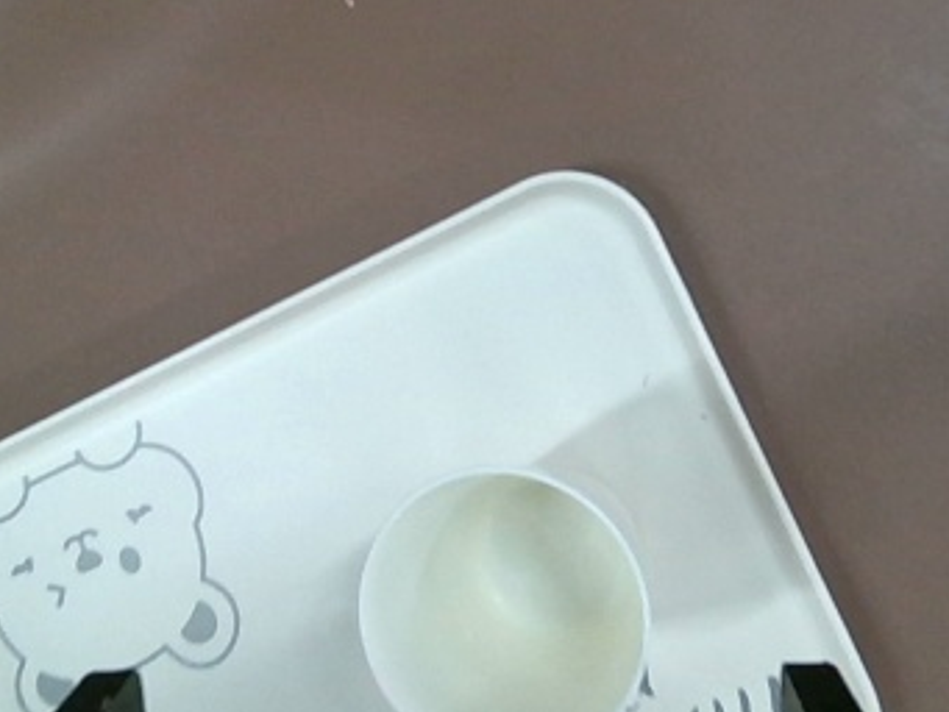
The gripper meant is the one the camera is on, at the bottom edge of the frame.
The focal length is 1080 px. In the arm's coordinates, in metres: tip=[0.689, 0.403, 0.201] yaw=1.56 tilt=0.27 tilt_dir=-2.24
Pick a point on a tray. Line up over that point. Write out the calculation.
Tray: at (176, 529)
Spot straight below the gripper: (623, 499)
Error right in the image: about -0.161 m
Error up in the image: about -0.014 m
Image right, in the arm's axes = (cos(yaw), sin(yaw)) = (cos(1.56), sin(1.56)) = (0.011, 1.000)
Image up, in the arm's axes = (-sin(yaw), cos(yaw)) = (-1.000, 0.011)
Move = error right * image right + error up * image up = -0.161 * (0.011, 1.000) + (-0.014) * (-1.000, 0.011) = (0.012, -0.161) m
New position = tip + move = (0.689, 0.403) + (0.012, -0.161) = (0.701, 0.242) m
Length of the move = sqrt(0.012^2 + (-0.161)^2) = 0.161 m
Lined up already (within 0.02 m)? 0.161 >= 0.02, so no
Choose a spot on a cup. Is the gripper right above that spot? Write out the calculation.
Cup: at (505, 599)
Spot straight below the gripper: (623, 499)
Error right in the image: about -0.041 m
Error up in the image: about -0.034 m
Image right, in the arm's axes = (cos(yaw), sin(yaw)) = (cos(1.56), sin(1.56)) = (0.011, 1.000)
Image up, in the arm's axes = (-sin(yaw), cos(yaw)) = (-1.000, 0.011)
Move = error right * image right + error up * image up = -0.041 * (0.011, 1.000) + (-0.034) * (-1.000, 0.011) = (0.034, -0.041) m
New position = tip + move = (0.689, 0.403) + (0.034, -0.041) = (0.723, 0.362) m
Length of the move = sqrt(0.034^2 + (-0.041)^2) = 0.053 m
Lined up (within 0.02 m)? 0.053 >= 0.02, so no
